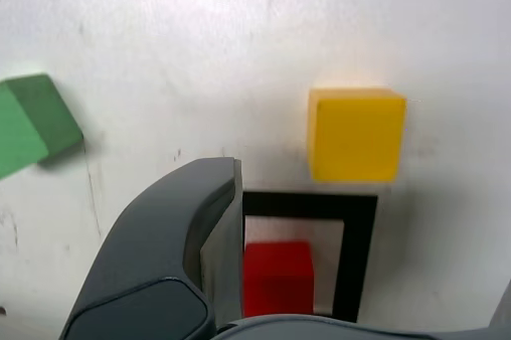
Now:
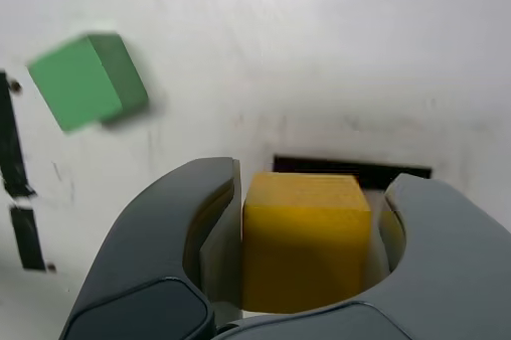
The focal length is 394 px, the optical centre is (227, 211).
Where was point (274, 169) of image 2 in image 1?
hidden
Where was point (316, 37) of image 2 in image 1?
[247, 70]
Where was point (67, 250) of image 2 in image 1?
[16, 293]
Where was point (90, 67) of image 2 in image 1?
[12, 114]
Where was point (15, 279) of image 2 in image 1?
out of view
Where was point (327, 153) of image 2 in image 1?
[269, 184]
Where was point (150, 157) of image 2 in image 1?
[91, 196]
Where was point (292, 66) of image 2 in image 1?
[226, 100]
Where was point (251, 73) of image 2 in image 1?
[186, 108]
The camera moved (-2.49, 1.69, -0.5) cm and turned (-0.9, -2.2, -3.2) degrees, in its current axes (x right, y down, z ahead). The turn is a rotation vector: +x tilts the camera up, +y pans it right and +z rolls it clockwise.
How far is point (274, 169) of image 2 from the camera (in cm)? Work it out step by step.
Match in image 1: hidden, so can't triangulate
Estimated depth ≈ 24.2 cm
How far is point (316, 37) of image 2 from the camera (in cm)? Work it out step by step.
Match in image 1: (247, 70)
Lens distortion: small
Corrected for the turn = (247, 70) rotated by (0.9, 2.2, 3.2) degrees = (270, 64)
Shift in x = 270 − 316 = -46 px
Pixels from centre = 270 − 227 = 43 px
Depth = (focal length × move right − pixels from centre × move ahead) ÷ shift = (394 × (-2.49) − 43 × (-0.5)) ÷ (-46) = (-981.06 − (-21.5)) ÷ (-46) = -959.56 ÷ (-46) = 20.9 cm
